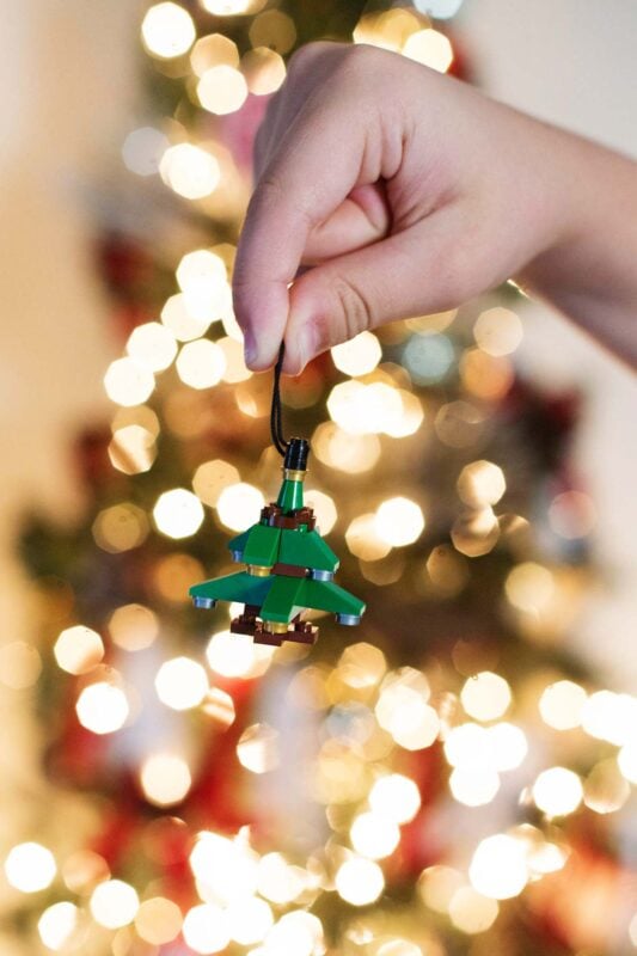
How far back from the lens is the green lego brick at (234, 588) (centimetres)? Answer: 45.1
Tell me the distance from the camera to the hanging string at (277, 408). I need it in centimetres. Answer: 47.3
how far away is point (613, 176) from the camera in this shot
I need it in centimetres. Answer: 54.5
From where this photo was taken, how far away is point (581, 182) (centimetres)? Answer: 53.3
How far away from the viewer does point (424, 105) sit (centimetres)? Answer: 48.3
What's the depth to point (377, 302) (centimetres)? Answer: 47.8
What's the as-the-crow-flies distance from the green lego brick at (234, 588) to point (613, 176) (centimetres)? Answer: 22.0
